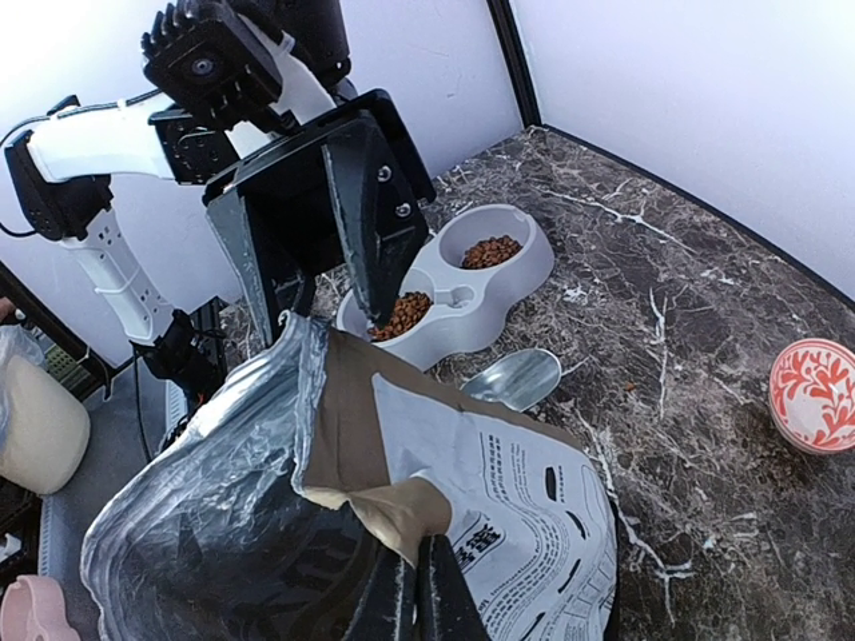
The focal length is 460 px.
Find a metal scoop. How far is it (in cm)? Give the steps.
Location: (521, 379)
Edges: (499, 359), (531, 405)
Apparent size = sqrt((531 - 499)**2 + (405 - 359)**2) = 56 px
Real size ~ 5.7 cm
Distance from the camera = focal length * real size / apparent size = 460 * 5.7 / 56 = 46.8 cm
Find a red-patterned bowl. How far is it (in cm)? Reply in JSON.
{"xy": [811, 379], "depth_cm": 32.5}
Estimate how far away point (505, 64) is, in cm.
78.7
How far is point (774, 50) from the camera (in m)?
0.32
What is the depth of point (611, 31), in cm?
53.1
